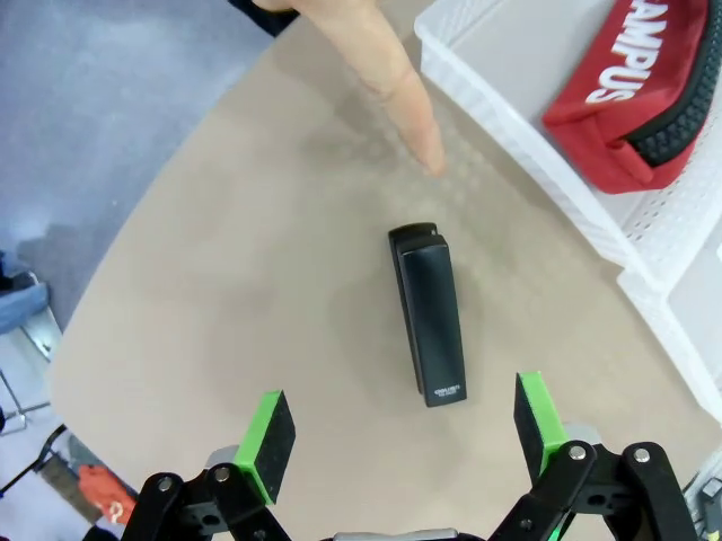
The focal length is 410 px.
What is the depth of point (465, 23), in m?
0.227
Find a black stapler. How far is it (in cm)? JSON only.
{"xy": [429, 317], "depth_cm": 23.1}
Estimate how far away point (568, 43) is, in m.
0.246
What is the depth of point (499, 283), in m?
0.278
